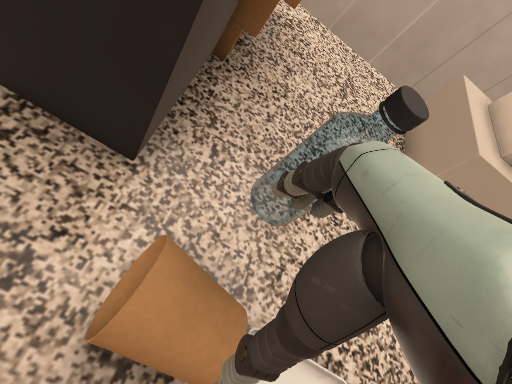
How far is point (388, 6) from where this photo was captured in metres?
1.581

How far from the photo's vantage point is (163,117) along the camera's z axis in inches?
13.44

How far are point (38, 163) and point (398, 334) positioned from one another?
0.996ft

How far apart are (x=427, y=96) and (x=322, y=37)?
1.551 meters

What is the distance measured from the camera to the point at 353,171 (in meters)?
0.120

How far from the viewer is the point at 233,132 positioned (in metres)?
0.407

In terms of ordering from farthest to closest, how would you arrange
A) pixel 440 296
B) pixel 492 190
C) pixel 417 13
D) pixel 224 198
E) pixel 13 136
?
pixel 417 13, pixel 492 190, pixel 224 198, pixel 13 136, pixel 440 296

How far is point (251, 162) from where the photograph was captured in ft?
1.316

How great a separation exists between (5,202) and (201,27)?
20.6cm

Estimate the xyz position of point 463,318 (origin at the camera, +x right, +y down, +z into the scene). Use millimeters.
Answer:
(43, 26, 64)

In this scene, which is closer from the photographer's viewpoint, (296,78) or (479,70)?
(296,78)

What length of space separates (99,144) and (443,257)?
0.314 meters

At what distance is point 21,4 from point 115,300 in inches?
8.83

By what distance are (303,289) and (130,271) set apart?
8.24 inches

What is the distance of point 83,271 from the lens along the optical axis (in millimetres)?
257

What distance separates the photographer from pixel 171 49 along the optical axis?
0.204 metres

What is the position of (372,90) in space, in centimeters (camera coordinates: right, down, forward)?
(24.5, -21.4, 65.9)

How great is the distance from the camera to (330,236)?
420 millimetres

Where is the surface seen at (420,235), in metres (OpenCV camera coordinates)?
(0.042, 0.011, 0.080)

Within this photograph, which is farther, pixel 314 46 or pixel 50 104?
pixel 314 46

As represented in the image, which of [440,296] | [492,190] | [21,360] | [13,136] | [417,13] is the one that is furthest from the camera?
[417,13]

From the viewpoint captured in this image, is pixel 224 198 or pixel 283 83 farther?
pixel 283 83

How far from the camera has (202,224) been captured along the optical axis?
0.330m
